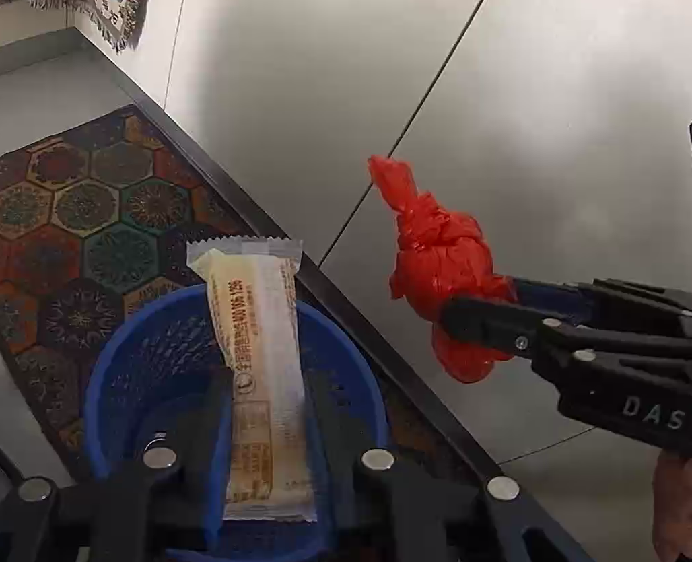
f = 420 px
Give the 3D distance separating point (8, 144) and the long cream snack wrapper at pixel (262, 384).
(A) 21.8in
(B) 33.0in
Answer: B
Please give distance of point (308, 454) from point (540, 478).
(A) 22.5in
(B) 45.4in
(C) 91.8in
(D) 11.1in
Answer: A
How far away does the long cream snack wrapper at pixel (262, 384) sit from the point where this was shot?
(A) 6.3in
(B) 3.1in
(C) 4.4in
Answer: C
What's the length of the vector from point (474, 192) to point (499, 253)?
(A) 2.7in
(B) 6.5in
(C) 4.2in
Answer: A
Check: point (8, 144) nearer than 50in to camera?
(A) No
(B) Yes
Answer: B
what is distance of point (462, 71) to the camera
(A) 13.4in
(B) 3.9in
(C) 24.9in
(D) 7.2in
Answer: A
